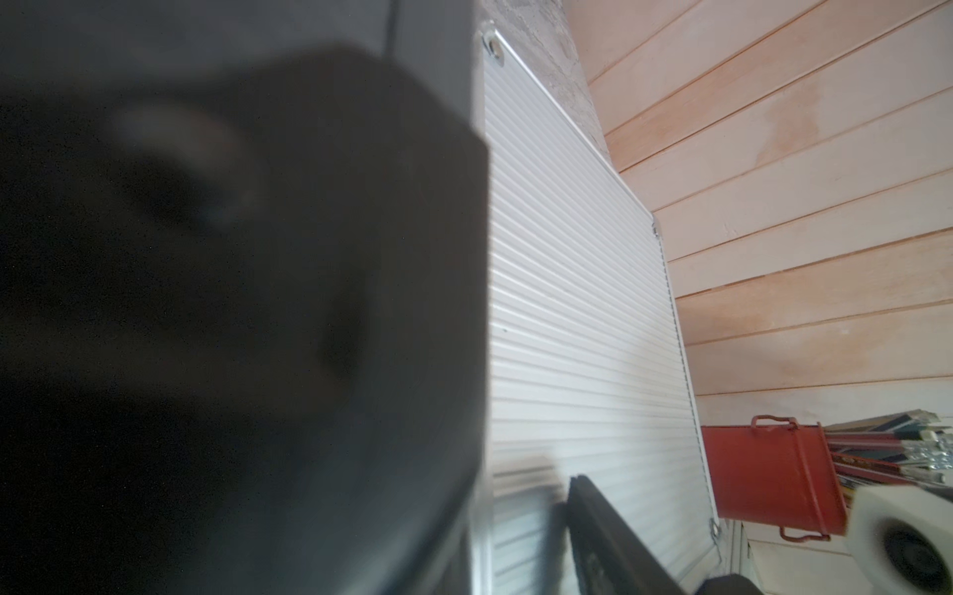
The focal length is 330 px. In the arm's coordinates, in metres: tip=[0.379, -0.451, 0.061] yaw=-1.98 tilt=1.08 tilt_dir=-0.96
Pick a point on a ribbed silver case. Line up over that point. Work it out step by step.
Ribbed silver case: at (567, 308)
Where the gripper would land: (468, 493)
Gap right in the picture ≈ 0.028 m
Gap up in the picture ≈ 0.054 m
Picture right, in the arm's axes = (cos(yaw), sin(yaw)) = (cos(-1.98), sin(-1.98)) = (-0.398, -0.917)
Picture up, in the arm's axes = (-sin(yaw), cos(yaw)) = (0.917, -0.398)
Move = gap right × picture right + gap up × picture up = 0.028 × (-0.398, -0.917) + 0.054 × (0.917, -0.398) = (0.038, -0.047) m
New position = tip + move = (0.379, -0.451) + (0.038, -0.047) = (0.417, -0.498) m
Length of the move = √(0.038² + (-0.047)²) = 0.060 m
Lined up already (within 0.02 m)? 0.060 ≥ 0.02, so no
